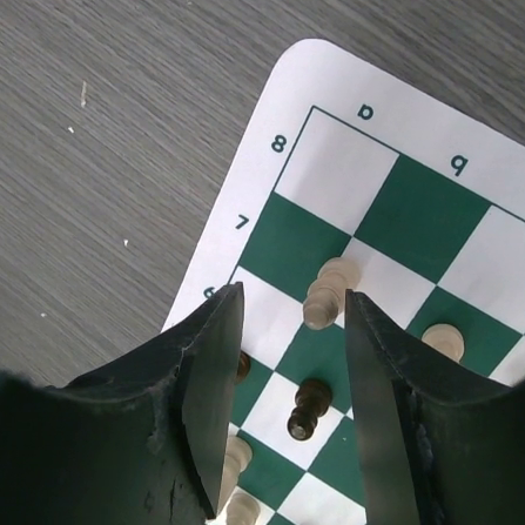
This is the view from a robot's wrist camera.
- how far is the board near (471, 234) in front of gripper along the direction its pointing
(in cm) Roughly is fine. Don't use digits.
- three centimetres
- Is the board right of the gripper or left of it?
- right
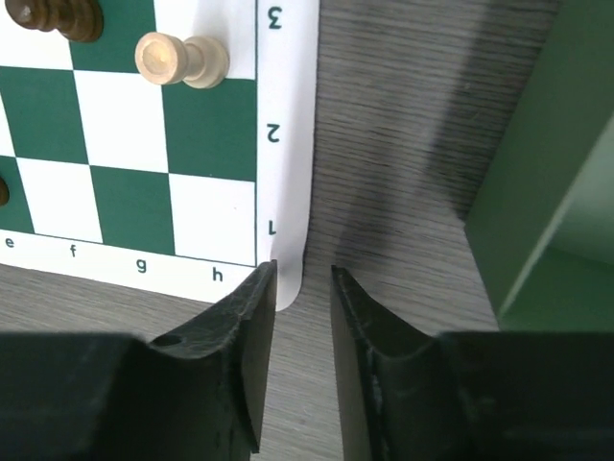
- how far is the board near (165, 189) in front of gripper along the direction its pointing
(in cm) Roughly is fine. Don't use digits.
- three centimetres
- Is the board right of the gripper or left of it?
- left
